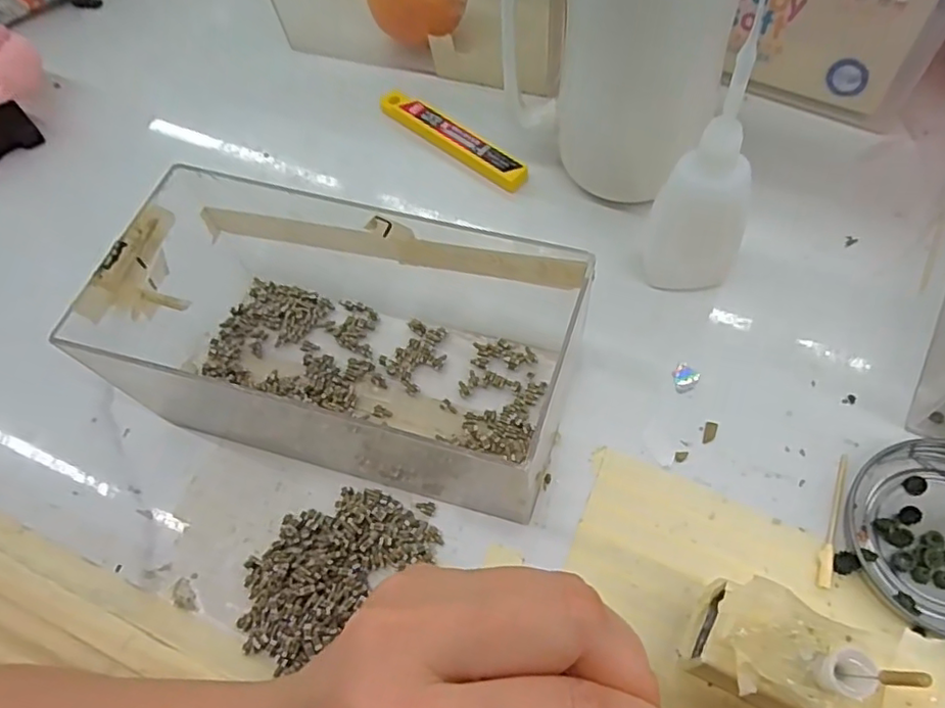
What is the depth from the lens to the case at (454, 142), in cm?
34.3
